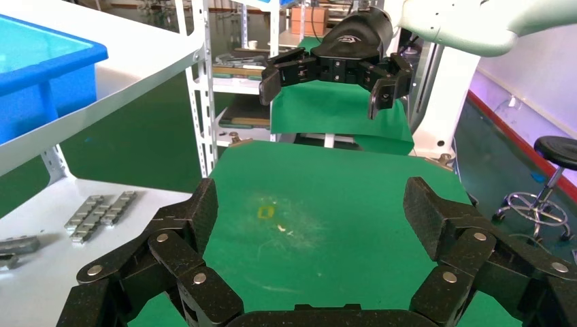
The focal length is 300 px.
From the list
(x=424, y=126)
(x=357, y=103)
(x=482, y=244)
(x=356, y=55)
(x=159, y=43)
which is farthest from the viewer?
(x=424, y=126)

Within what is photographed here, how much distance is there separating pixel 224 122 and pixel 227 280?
1.40 meters

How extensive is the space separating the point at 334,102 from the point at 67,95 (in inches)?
42.91

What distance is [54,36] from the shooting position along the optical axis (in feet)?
1.10

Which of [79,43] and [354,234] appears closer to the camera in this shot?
[79,43]

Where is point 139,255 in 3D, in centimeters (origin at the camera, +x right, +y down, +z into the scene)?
(-5.3, 3.1, 10.4)

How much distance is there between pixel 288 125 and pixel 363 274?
92.5cm

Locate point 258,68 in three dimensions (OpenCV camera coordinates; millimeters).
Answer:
(-159, -518, 1555)

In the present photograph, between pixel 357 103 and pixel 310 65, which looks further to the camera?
pixel 357 103

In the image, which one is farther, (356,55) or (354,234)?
(354,234)

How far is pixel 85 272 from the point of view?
9.1cm

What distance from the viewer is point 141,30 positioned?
1.832 ft

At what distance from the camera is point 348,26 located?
346 mm

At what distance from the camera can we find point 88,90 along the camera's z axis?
1.084ft

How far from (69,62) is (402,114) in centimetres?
120.4

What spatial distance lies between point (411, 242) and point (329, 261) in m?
0.16

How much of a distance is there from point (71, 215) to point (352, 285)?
25.36 inches

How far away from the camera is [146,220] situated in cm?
68.6

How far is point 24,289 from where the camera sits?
20.53 inches

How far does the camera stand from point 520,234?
1.70 m

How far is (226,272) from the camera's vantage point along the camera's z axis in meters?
0.47

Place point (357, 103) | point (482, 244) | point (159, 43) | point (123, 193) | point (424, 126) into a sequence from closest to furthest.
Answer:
1. point (482, 244)
2. point (159, 43)
3. point (123, 193)
4. point (357, 103)
5. point (424, 126)

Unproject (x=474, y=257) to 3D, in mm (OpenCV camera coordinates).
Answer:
(60, 29, 95)
